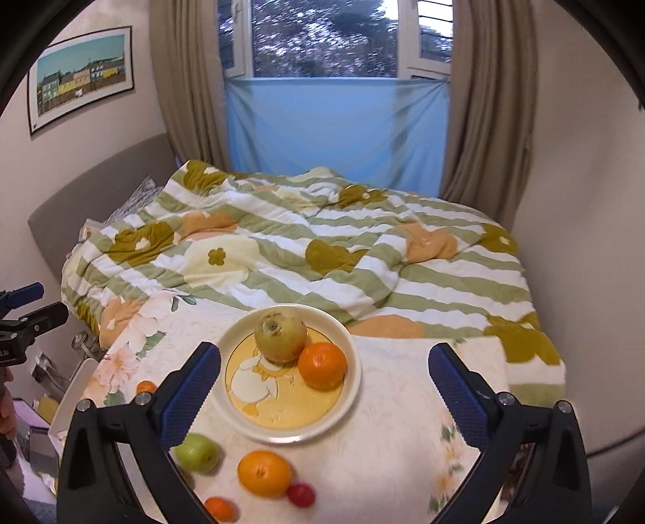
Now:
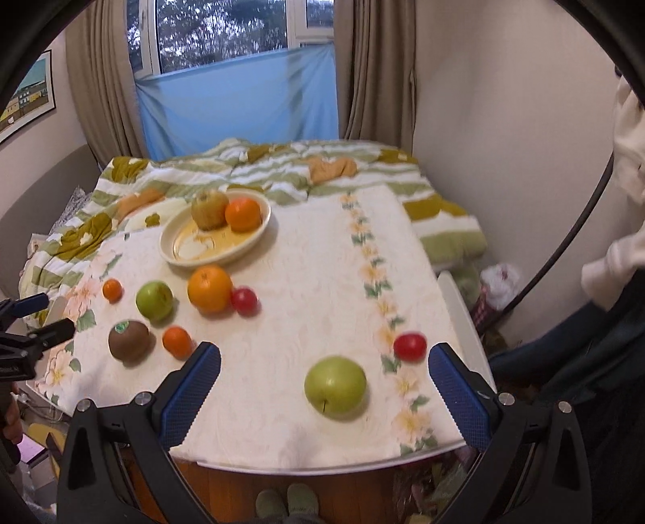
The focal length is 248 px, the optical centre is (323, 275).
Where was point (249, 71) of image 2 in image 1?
[353, 96]
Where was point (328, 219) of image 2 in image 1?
[424, 389]
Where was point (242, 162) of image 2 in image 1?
[331, 203]
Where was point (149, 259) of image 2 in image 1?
hidden
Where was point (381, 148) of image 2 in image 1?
[484, 222]
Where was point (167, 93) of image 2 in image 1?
[259, 99]
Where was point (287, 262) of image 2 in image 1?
[361, 451]
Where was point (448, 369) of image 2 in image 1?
on the gripper
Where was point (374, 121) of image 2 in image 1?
[479, 183]
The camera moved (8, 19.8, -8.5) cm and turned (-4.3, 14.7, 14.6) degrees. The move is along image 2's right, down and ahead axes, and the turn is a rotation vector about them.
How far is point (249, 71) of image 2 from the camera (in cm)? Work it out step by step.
Same point in image 1: (353, 96)
Lens distortion: too large to triangulate
Depth ≈ 106.9 cm
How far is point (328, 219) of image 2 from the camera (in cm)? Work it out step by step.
Same point in image 1: (424, 389)
Lens distortion: too large to triangulate
Depth ≈ 41.5 cm
